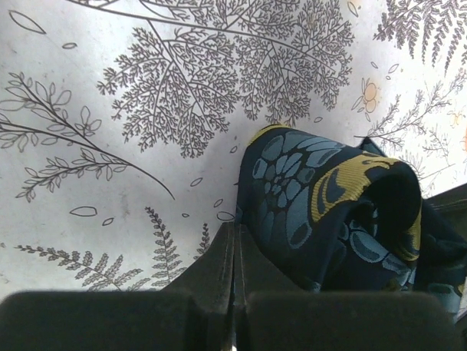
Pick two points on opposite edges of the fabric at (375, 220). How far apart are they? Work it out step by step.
True size ≈ 9.1 cm
Edge pixels: (238, 197), (457, 234)
Size in pixels = √((457 − 238)² + (234 − 197)²) = 222 px
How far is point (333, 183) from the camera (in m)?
0.102
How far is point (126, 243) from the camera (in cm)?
12.7
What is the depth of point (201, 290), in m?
0.076
